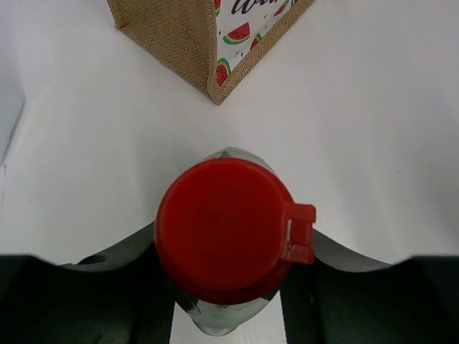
- What does the red cap near (232, 231) measure across?
- It's about 4 centimetres across.
- depth from camera for the red cap near (232, 231)
- I'd estimate 7 centimetres.
